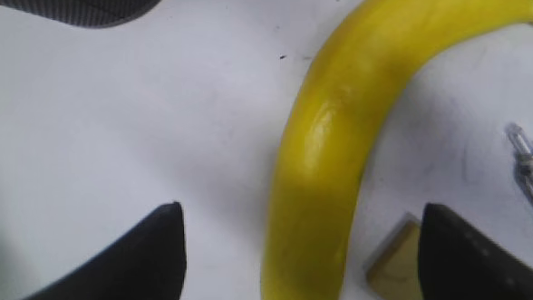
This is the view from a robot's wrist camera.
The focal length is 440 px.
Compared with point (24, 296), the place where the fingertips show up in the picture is higher.
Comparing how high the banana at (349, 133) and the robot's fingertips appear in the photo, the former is higher.
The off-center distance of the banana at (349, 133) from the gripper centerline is 0.8 in to the right.
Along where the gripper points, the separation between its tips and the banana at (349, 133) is 2.2 in.
